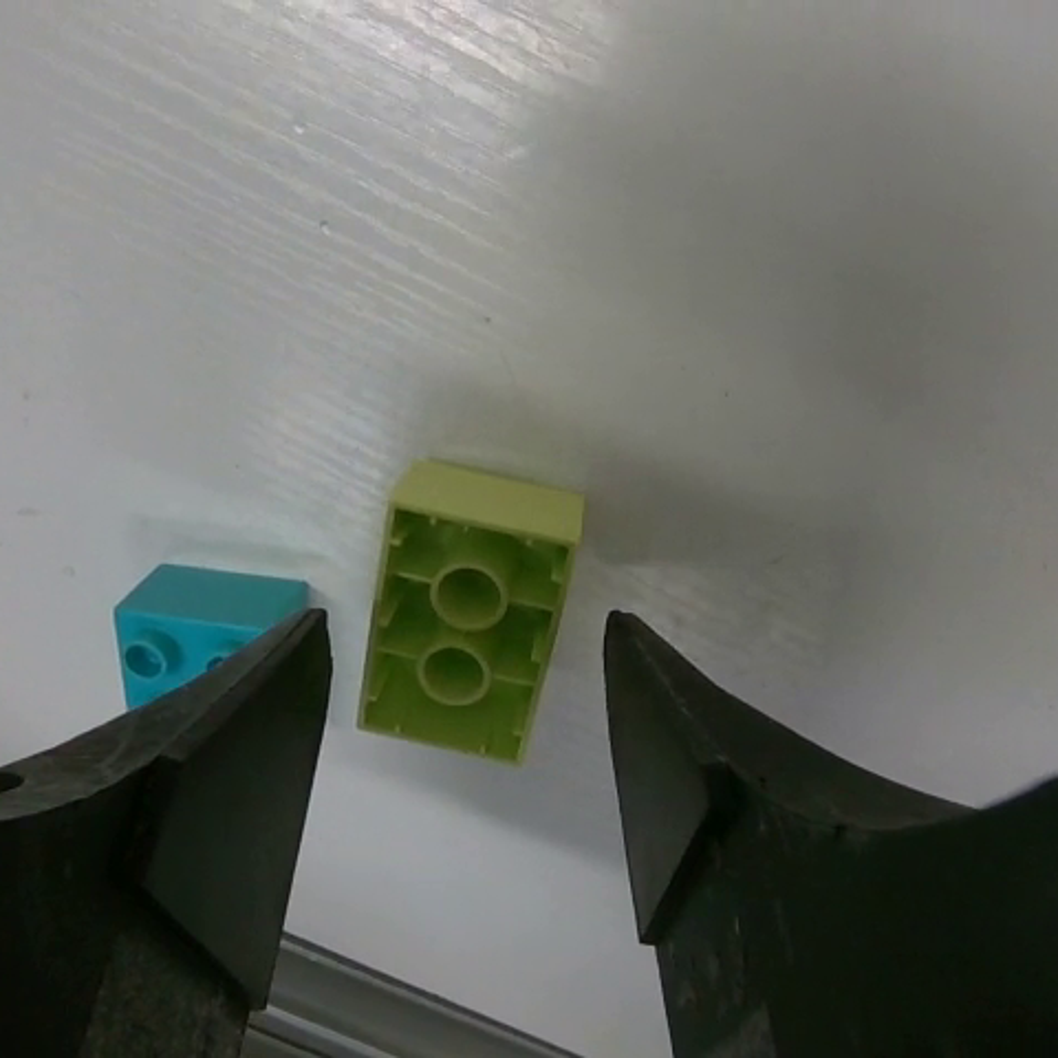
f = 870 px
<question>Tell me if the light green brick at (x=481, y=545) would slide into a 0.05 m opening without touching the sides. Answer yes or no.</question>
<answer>Yes.</answer>
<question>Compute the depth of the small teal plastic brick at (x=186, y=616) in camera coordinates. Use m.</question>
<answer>0.159 m.</answer>
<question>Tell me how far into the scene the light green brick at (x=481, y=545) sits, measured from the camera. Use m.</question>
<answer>0.143 m.</answer>
